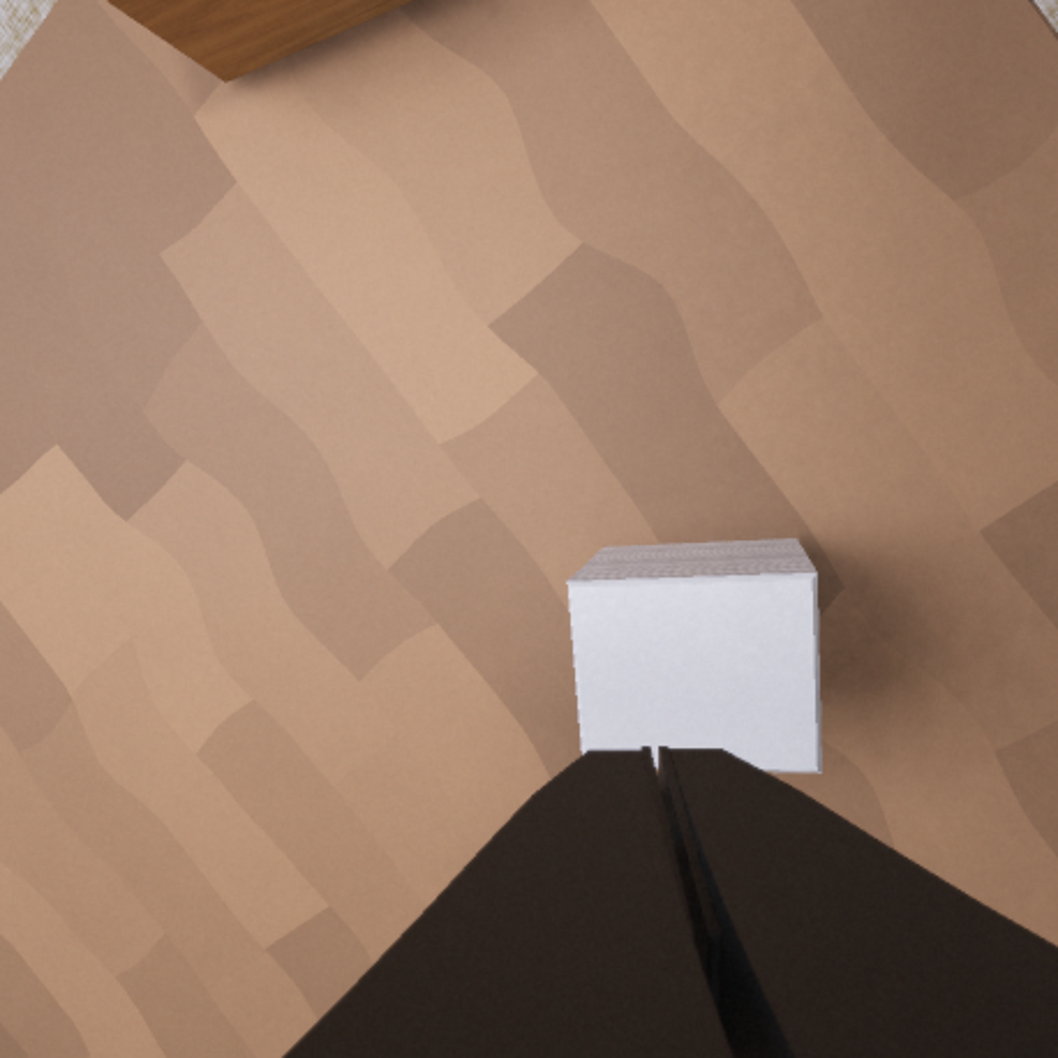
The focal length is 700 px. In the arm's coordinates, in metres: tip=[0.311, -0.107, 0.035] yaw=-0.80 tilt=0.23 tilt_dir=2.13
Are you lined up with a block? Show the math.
Block: pixel (701, 650)
Where the gripper would land: (688, 629)
Error right in the image ≈ 0.004 m
Error up in the image ≈ -0.005 m
Image right, in the arm's axes = (cos(yaw), sin(yaw)) = (cos(-0.80), sin(-0.80)) = (0.697, -0.717)
Image up, in the arm's axes = (-sin(yaw), cos(yaw)) = (0.717, 0.697)
Move = error right × image right + error up × image up = 0.004 × (0.697, -0.717) + (-0.005) × (0.717, 0.697) = (-0.001, -0.006) m
New position = tip + move = (0.311, -0.107) + (-0.001, -0.006) = (0.310, -0.113) m
Length of the move = √((-0.001)² + (-0.006)²) = 0.006 m
Lined up (within 0.02 m)? 0.006 < 0.02, so yes
